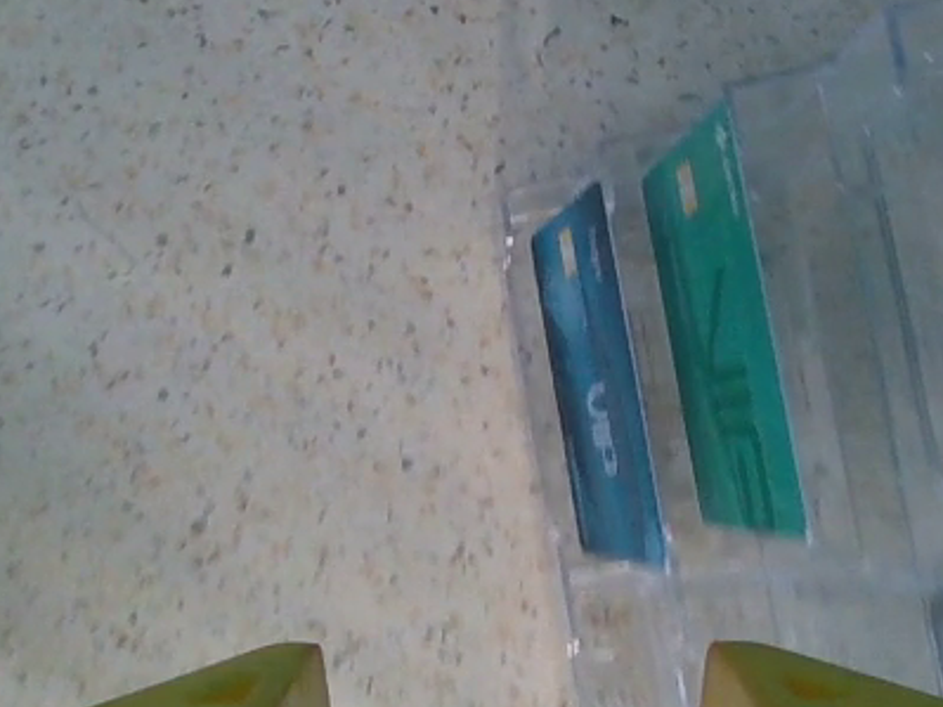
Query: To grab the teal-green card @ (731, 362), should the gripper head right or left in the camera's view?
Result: right
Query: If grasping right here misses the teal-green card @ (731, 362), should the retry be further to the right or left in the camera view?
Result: right
